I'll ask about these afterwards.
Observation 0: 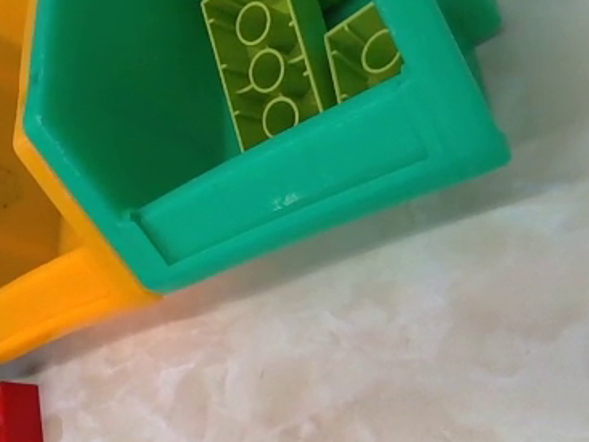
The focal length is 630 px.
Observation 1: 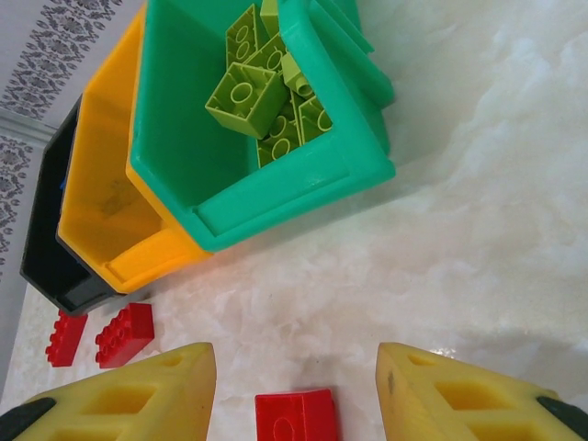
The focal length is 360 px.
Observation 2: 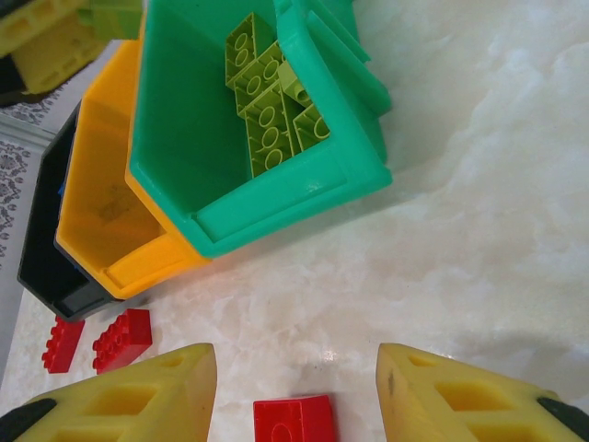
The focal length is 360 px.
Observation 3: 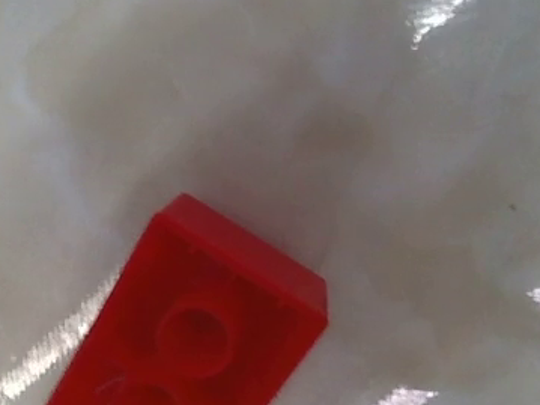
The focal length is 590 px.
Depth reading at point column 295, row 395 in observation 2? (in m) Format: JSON {"value_m": 0.186}
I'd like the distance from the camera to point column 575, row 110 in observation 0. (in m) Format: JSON {"value_m": 0.164}
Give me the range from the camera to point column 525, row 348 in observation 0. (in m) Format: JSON {"value_m": 0.154}
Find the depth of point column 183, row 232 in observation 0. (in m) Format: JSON {"value_m": 0.188}
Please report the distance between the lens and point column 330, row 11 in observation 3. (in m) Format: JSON {"value_m": 0.104}
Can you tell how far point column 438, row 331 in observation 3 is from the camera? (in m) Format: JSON {"value_m": 0.113}
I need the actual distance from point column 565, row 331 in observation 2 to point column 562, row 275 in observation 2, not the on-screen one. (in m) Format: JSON {"value_m": 0.018}
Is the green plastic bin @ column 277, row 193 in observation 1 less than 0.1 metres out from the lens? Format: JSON {"value": false}
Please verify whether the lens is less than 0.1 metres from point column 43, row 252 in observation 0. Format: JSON {"value": false}
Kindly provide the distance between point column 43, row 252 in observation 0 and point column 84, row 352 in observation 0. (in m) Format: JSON {"value_m": 0.058}
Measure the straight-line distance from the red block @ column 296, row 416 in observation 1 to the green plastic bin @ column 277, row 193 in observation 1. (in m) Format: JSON {"value_m": 0.099}
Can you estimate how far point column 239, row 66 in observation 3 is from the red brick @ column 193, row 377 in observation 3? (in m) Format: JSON {"value_m": 0.054}
